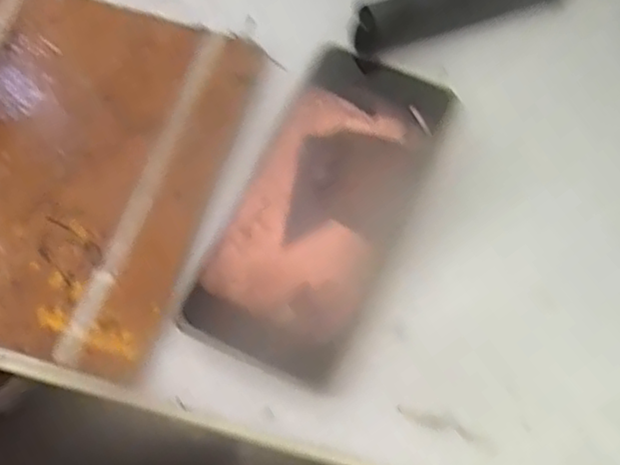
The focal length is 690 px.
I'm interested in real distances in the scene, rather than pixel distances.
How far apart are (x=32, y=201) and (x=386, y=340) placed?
0.573 ft

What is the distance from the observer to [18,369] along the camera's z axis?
0.307 meters

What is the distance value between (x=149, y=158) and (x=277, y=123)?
6.4 cm

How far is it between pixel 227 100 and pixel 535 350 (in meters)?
0.189

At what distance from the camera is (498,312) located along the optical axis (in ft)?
1.041

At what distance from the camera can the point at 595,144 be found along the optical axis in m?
0.346

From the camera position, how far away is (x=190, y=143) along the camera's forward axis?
0.336 m

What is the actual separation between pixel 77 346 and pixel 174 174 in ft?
0.293

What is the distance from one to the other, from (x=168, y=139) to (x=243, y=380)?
0.398 ft

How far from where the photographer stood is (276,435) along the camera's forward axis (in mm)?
297

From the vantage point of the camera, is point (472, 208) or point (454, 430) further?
point (472, 208)

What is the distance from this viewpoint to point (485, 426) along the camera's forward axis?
0.297 metres

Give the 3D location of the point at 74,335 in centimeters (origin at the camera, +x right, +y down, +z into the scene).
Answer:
(-10.1, 4.4, 30.2)

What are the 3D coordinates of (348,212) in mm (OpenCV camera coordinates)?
(18, -10, 323)

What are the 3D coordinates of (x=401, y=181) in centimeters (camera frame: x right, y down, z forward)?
(4.4, -2.5, 33.0)

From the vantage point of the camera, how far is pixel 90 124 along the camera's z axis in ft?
1.112

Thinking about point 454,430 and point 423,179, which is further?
point 423,179

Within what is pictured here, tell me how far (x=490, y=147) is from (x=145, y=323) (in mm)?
183

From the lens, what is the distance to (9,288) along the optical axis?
1.017 ft

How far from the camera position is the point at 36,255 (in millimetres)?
316

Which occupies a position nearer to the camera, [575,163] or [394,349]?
[394,349]
